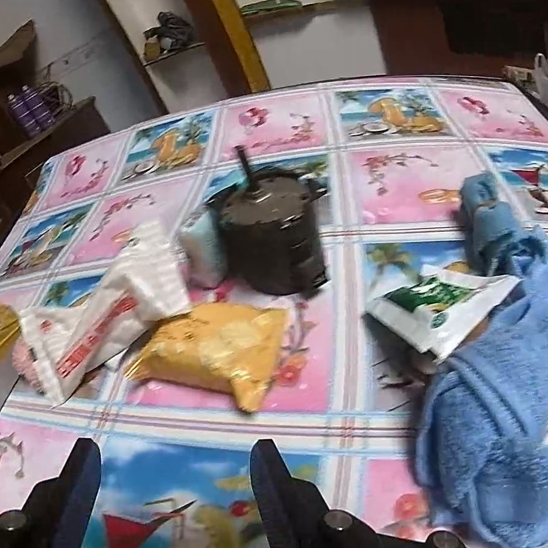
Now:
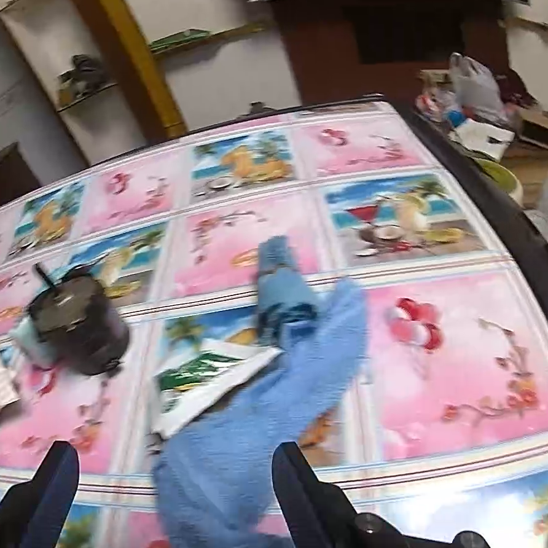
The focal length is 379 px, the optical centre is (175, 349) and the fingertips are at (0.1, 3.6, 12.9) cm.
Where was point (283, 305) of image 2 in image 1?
[514, 235]
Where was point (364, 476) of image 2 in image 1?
out of view
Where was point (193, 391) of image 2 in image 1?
[454, 307]
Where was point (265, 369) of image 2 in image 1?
[513, 294]
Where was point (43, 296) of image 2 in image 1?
[226, 193]
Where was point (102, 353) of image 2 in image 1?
[309, 265]
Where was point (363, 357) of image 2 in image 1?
out of view
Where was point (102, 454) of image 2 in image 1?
[315, 388]
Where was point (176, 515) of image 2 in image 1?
[480, 445]
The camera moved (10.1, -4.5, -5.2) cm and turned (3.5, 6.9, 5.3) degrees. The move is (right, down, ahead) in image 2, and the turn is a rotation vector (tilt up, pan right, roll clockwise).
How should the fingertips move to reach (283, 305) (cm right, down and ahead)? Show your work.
Match in image 1: (514, 235)
Lens distortion: too large to triangulate
Estimated depth ≈ 21.9 cm
Right of the camera ≈ 6.5 cm
Down from the camera ≈ -2.7 cm
Offset = (right, down, depth) - fingertips = (6.5, -2.7, 21.9) - (0.1, 3.6, 12.9) = (6.4, -6.3, 9.0) cm
Is that point where the fingertips would close? no
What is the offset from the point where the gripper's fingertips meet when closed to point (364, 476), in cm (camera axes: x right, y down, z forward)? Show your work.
Match in image 1: out of view, so can't triangulate
Estimated depth ≈ 17.2 cm
Right of the camera ≈ 9.8 cm
Down from the camera ≈ 6.6 cm
Offset = (right, down, depth) - fingertips = (9.8, 6.6, 17.2) - (0.1, 3.6, 12.9) = (9.7, 3.0, 4.3) cm
Is that point where the fingertips would close? no
